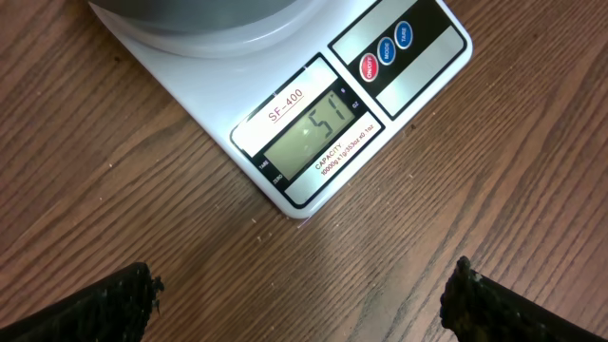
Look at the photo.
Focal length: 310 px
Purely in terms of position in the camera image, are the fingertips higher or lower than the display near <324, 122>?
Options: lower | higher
lower

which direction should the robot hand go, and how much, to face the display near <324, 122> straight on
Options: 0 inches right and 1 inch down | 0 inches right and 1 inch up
0 inches right and 1 inch up

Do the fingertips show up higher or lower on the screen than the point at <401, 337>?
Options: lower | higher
higher

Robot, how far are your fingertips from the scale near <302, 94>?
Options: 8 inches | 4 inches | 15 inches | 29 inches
4 inches

